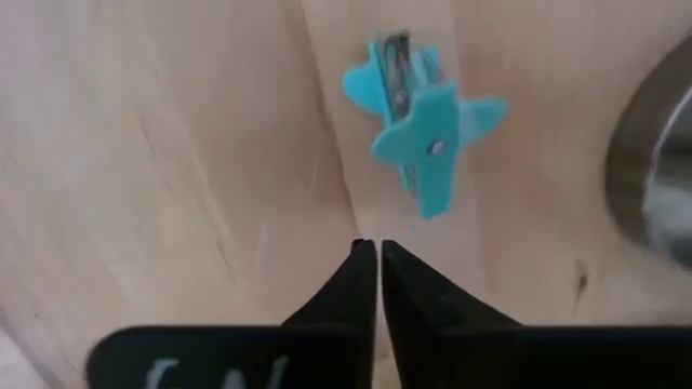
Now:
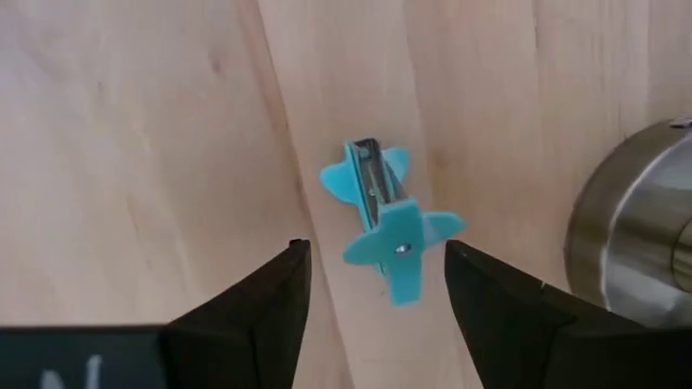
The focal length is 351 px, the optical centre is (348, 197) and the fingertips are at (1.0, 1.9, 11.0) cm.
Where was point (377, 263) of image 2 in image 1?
[403, 170]
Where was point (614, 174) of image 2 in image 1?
[668, 84]
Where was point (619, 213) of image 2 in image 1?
[667, 132]
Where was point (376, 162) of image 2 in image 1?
[405, 57]
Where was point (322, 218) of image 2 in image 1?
[346, 133]
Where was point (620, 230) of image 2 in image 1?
[667, 152]
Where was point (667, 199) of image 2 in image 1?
out of view
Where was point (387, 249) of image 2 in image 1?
[418, 146]
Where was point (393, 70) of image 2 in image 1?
out of view
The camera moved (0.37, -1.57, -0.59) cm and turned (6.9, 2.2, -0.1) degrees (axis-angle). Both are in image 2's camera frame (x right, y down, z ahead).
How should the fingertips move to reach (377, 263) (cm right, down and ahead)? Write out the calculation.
In image 1: (403, 170)
Lens distortion: small
With the camera's turn undone = (403, 170) rotated by (-6.9, -2.2, 0.1) degrees = (389, 212)
Disparity in y = 212 - 263 = -51 px
Pixels from centre = 212 - 197 = 15 px
Depth = (focal length * move down - pixels from centre * move ahead) / disparity = (351 * (-1.57) - 15 * (-0.59)) / (-51) = (-551.07 - (-8.85)) / (-51) = -542.22 / (-51) = 10.6 cm
Right of the camera = (x - centre x) * depth / focal length = (377 - 348) * 10.6 / 351 = 0.9 cm
Down from the camera = (y - centre y) * depth / focal length = (263 - 197) * 10.6 / 351 = 2.0 cm
Offset = (right, down, depth) - fingertips = (0.9, 2.0, 10.6) - (1.0, 1.9, 11.0) = (-0.1, 0.1, -0.4) cm
Between the fingers? yes
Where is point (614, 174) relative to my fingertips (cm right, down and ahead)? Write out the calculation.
In image 1: (668, 84)
Lens distortion: small
With the camera's turn undone = (668, 84) rotated by (-6.9, -2.2, 0.1) degrees = (635, 132)
Disparity in y = 132 - 174 = -42 px
Pixels from centre = 132 - 197 = -65 px
Depth = (focal length * move down - pixels from centre * move ahead) / disparity = (351 * (-1.57) - (-65) * (-0.59)) / (-42) = (-551.07 - 38.35) / (-42) = -589.42 / (-42) = 14.0 cm
Right of the camera = (x - centre x) * depth / focal length = (614 - 348) * 14.0 / 351 = 10.6 cm
Down from the camera = (y - centre y) * depth / focal length = (174 - 197) * 14.0 / 351 = -0.9 cm
Offset = (right, down, depth) - fingertips = (10.6, -0.9, 14.0) - (1.0, 1.9, 11.0) = (9.6, -2.8, 3.0) cm
Between the fingers? no
